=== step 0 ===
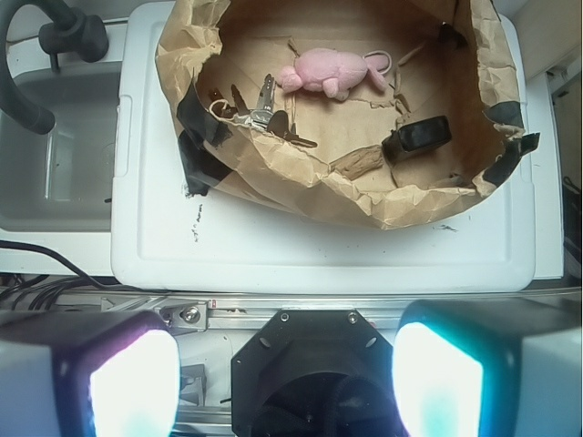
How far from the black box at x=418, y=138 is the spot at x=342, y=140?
7.1 cm
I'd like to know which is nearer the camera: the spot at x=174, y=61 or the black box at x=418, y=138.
the spot at x=174, y=61
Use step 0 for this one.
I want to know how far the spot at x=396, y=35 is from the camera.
28.6 cm
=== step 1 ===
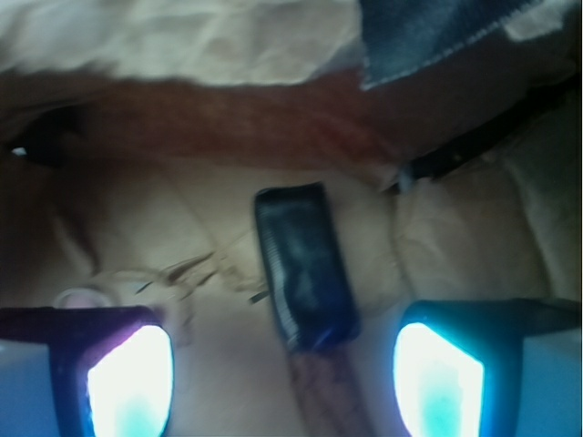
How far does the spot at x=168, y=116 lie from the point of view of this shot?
12.2 cm
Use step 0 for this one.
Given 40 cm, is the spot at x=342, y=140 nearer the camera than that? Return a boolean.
true
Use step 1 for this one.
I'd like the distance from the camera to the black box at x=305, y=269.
8.2 cm
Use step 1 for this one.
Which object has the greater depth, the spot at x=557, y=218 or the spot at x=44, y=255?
the spot at x=44, y=255
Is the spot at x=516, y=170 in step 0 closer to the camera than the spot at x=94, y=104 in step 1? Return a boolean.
false
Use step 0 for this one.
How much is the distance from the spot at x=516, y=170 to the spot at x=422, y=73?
13.5 cm
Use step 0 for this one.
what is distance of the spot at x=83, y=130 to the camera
29.6 cm
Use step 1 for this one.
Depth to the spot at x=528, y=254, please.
7.8 cm
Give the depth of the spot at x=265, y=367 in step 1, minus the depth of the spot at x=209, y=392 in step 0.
-15.6 cm
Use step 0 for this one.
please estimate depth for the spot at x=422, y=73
28.5 cm
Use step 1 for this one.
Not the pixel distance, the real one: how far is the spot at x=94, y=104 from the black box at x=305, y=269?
10.1 cm
